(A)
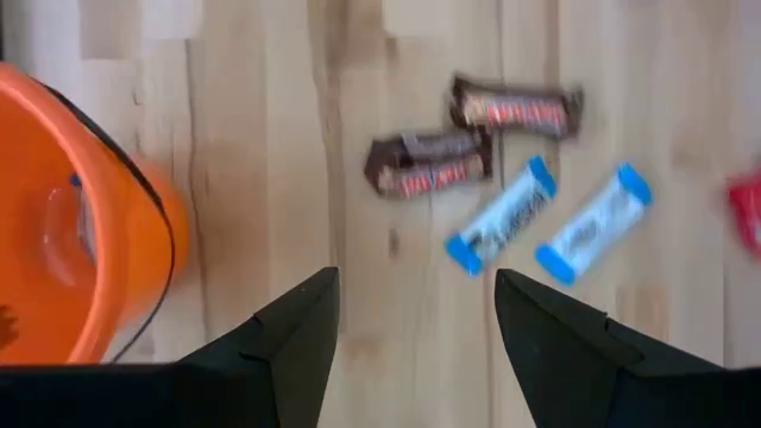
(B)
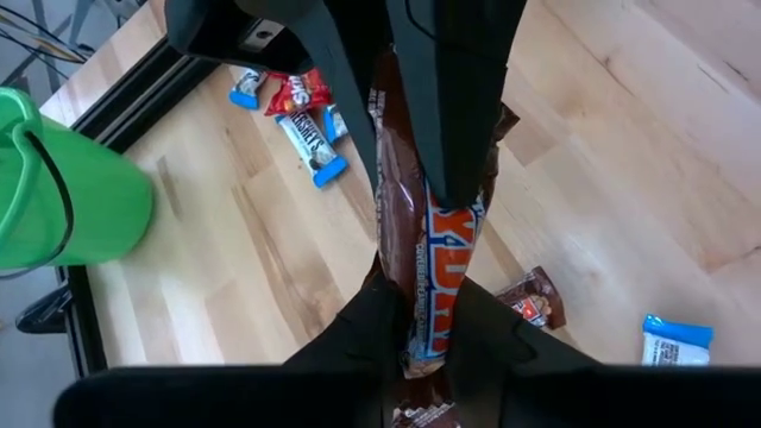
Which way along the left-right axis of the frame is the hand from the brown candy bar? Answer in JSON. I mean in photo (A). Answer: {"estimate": "left"}
